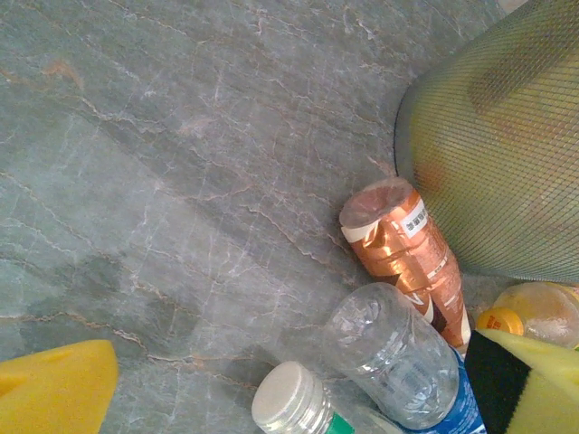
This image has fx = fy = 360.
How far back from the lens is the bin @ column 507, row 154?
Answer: Around 23.9 cm.
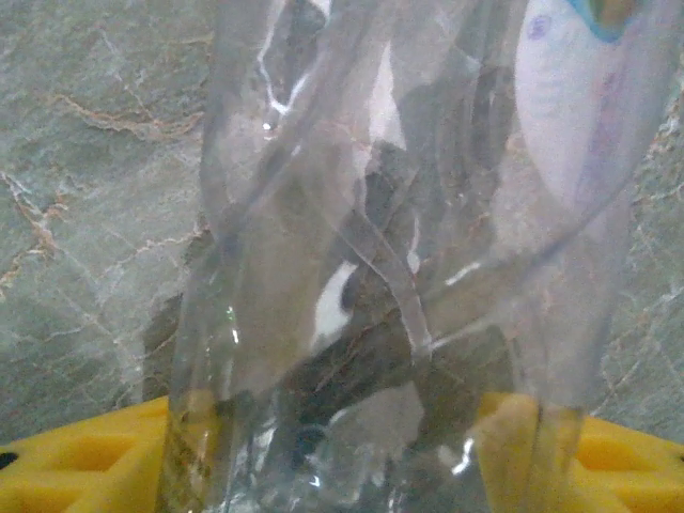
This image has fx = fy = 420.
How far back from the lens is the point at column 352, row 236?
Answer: Around 8.9 cm.
